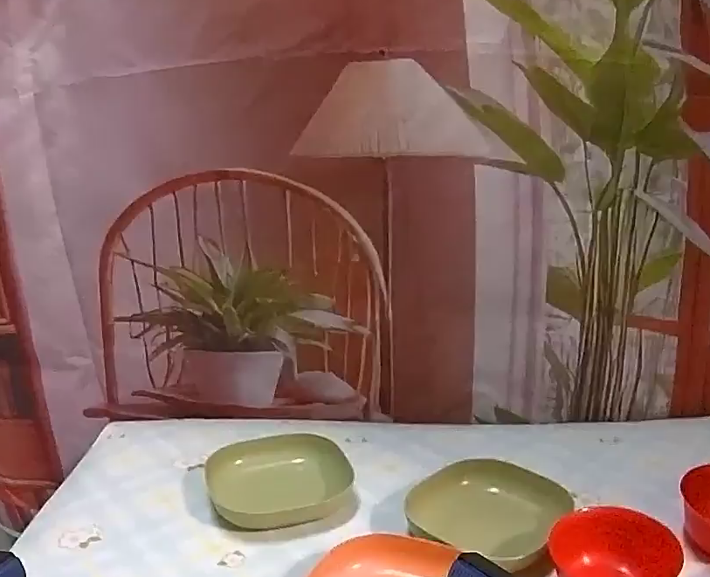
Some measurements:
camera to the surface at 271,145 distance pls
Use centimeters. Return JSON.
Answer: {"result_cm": 81.9}
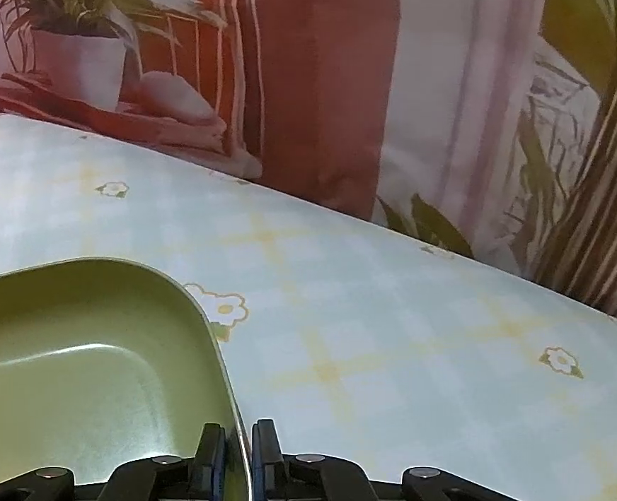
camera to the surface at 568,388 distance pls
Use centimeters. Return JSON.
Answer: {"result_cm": 25.0}
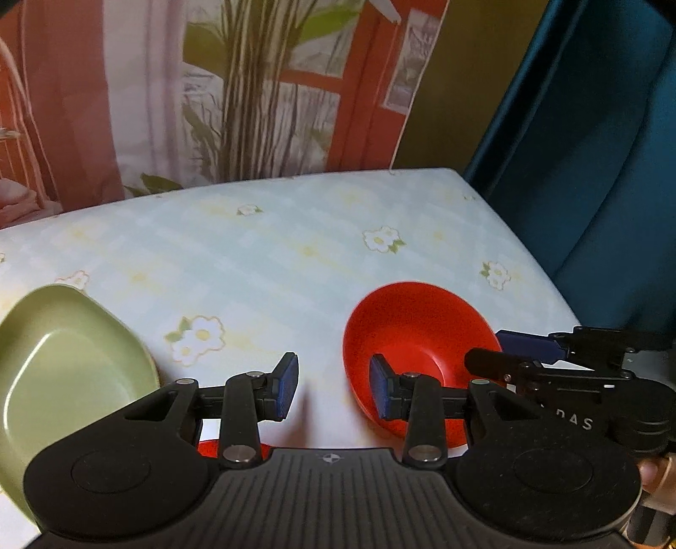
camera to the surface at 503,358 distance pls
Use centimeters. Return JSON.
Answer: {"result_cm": 15.7}
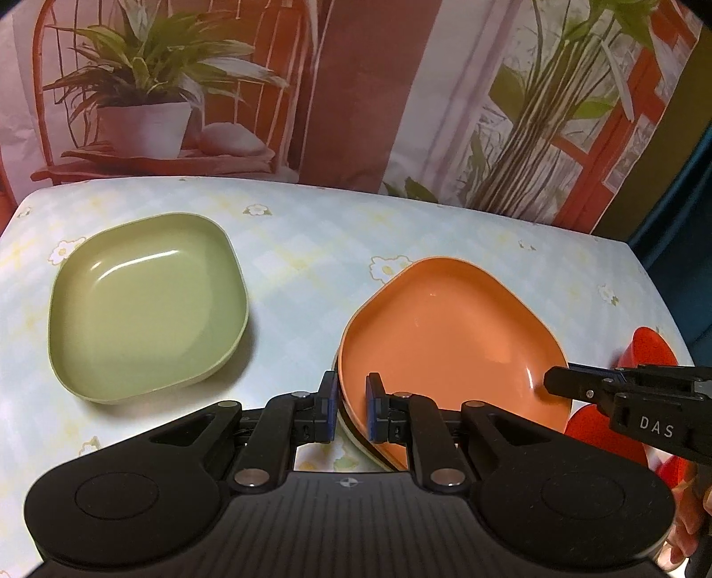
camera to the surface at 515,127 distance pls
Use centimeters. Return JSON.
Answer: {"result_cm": 35.2}
